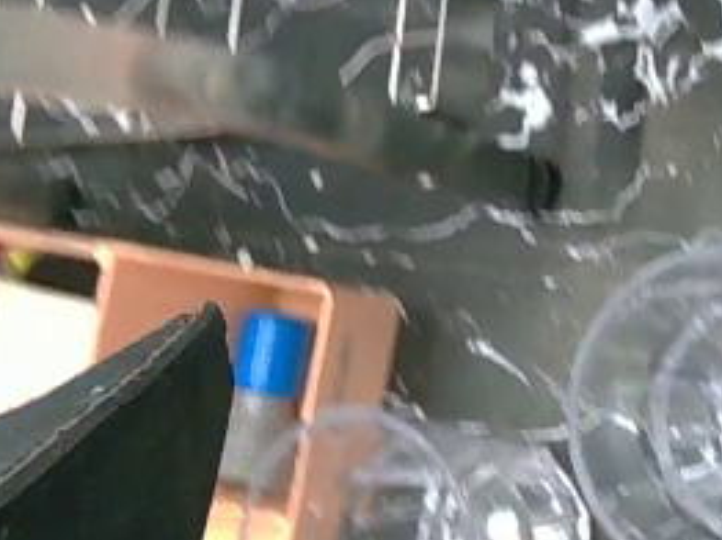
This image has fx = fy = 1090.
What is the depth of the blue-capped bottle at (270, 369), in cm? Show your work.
Physical span ~ 5.7 cm
Edge pixels: (257, 461), (279, 311)
Span in pixels = sqrt((279 - 257)**2 + (461 - 311)**2) = 152 px
Distance = focal length * physical span / span in pixels = 1090 * 5.7 / 152 = 40.9 cm
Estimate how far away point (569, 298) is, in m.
0.38
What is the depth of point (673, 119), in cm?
37.2
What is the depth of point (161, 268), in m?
0.39
